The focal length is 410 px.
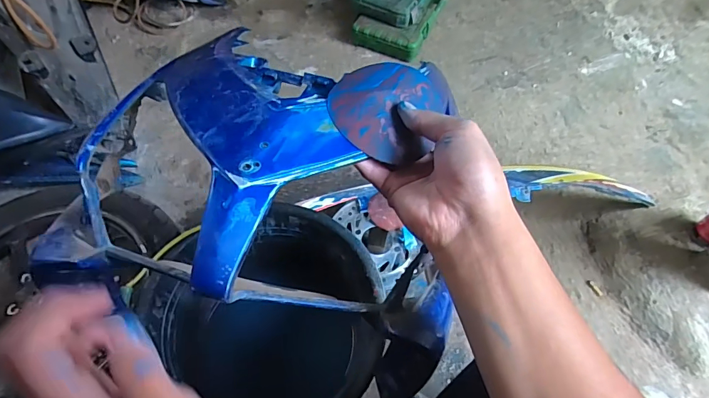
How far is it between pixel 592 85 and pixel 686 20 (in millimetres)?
564

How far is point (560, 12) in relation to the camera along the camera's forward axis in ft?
4.41

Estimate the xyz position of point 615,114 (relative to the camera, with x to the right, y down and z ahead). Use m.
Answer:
(0.697, -0.226, 1.105)

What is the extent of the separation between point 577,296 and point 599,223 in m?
0.17

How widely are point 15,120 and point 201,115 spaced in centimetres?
84.1

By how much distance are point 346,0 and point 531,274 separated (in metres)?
1.27

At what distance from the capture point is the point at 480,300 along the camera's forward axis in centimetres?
26.2

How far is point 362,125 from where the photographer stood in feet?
1.02

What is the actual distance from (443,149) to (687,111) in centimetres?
123.4

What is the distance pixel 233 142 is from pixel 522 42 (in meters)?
1.23

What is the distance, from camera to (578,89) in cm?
114.9

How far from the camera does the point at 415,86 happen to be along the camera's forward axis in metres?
0.34

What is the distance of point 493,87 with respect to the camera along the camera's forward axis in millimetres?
1136

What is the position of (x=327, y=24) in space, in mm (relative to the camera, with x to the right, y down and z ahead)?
(-81, -532, 1260)

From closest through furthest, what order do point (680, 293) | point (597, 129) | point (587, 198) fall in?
point (680, 293) → point (587, 198) → point (597, 129)

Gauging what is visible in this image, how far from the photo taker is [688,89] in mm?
1194

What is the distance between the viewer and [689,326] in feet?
2.56

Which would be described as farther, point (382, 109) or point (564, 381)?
point (382, 109)

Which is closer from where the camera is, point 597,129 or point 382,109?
point 382,109

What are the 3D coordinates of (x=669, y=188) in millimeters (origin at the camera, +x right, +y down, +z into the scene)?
(741, -24, 975)

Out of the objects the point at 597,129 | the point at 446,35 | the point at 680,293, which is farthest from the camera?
the point at 446,35

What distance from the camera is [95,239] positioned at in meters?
0.33
